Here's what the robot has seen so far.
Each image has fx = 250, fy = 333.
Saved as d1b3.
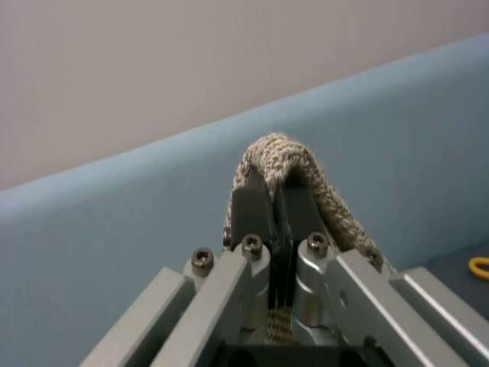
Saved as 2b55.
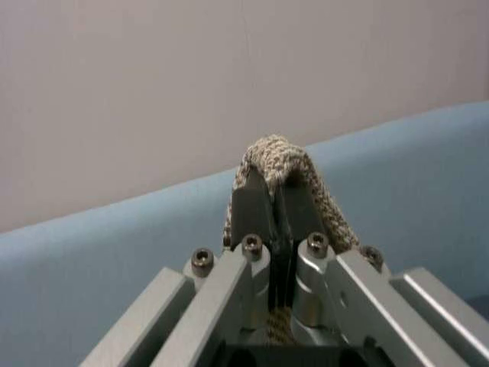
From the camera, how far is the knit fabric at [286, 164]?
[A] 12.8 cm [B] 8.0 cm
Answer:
[A]
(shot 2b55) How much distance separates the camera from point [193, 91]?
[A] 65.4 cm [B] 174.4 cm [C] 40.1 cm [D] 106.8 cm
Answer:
[A]
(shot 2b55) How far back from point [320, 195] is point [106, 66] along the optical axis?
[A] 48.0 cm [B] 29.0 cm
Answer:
[A]
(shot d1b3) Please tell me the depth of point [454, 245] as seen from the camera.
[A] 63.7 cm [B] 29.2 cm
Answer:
[A]
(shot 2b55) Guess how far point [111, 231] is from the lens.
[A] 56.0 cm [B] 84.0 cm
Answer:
[A]
